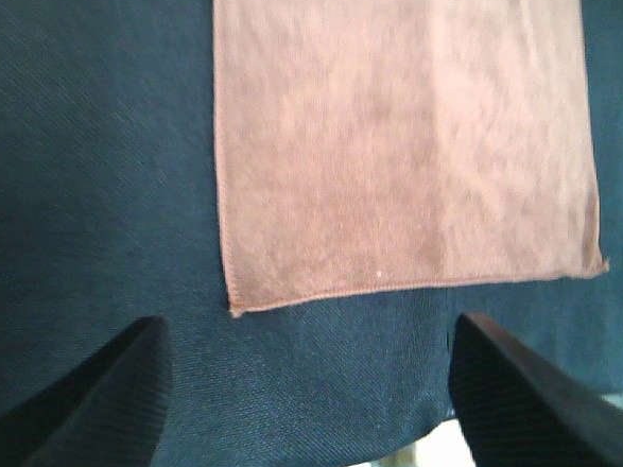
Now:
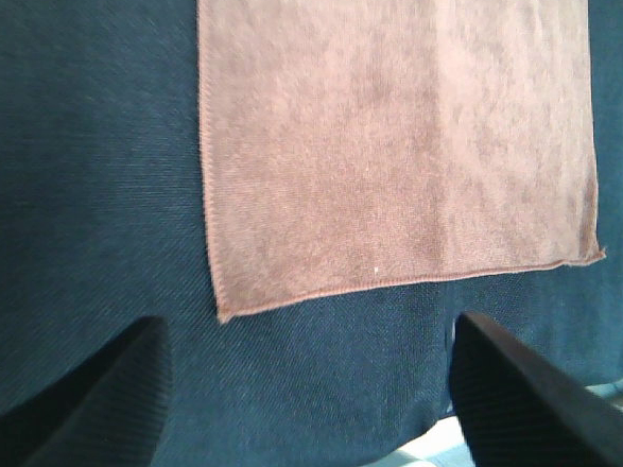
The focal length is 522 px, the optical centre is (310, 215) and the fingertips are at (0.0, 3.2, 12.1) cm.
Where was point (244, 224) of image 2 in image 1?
[255, 229]
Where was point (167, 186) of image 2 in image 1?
[185, 194]
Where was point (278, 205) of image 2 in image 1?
[286, 212]
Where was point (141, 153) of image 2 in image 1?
[163, 165]
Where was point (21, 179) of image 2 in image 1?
[58, 186]
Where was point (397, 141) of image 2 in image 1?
[397, 156]
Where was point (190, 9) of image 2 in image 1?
[207, 39]
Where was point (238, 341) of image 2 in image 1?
[248, 335]
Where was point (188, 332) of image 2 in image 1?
[203, 325]
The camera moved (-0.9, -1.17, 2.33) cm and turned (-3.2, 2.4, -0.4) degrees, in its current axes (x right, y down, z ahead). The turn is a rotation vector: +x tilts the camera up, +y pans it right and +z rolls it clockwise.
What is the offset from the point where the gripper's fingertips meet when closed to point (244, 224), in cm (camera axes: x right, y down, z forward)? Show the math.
Match in image 1: (255, 229)
Lens distortion: small
Without the rotation = (255, 229) rotated by (3.2, -2.4, 0.4) degrees = (233, 199)
Parallax in y = 199 − 224 = -25 px
Pixels from centre = 199 − 215 = -16 px
Depth = (focal length × move down − pixels from centre × move ahead) / parallax = (522 × (-1.17) − (-16) × 2.33) / (-25) = (-610.74 − (-37.28)) / (-25) = -573.46 / (-25) = 22.9 cm
Right of the camera = (x − centre x) × depth / focal length = (244 − 310) × 22.9 / 522 = -2.9 cm
Down from the camera = (y − centre y) × depth / focal length = (224 − 215) × 22.9 / 522 = 0.4 cm
Offset = (right, down, depth) − fingertips = (-2.9, 0.4, 22.9) − (0.0, 3.2, 12.1) = (-2.9, -2.8, 10.8) cm
Would the fingertips close on that exact spot? no
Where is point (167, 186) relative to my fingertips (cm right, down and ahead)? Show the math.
Match in image 1: (185, 194)
Lens distortion: small
Without the rotation = (185, 194) rotated by (3.2, -2.4, 0.4) degrees = (161, 163)
Parallax in y = 163 − 186 = -23 px
Pixels from centre = 163 − 215 = -52 px
Depth = (focal length × move down − pixels from centre × move ahead) / parallax = (522 × (-1.17) − (-52) × 2.33) / (-23) = (-610.74 − (-121.16)) / (-23) = -489.58 / (-23) = 21.3 cm
Right of the camera = (x − centre x) × depth / focal length = (167 − 310) × 21.3 / 522 = -5.8 cm
Down from the camera = (y − centre y) × depth / focal length = (186 − 215) × 21.3 / 522 = -1.2 cm
Offset = (right, down, depth) − fingertips = (-5.8, -1.2, 21.3) − (0.0, 3.2, 12.1) = (-5.8, -4.4, 9.2) cm
Would the fingertips close on that exact spot? no
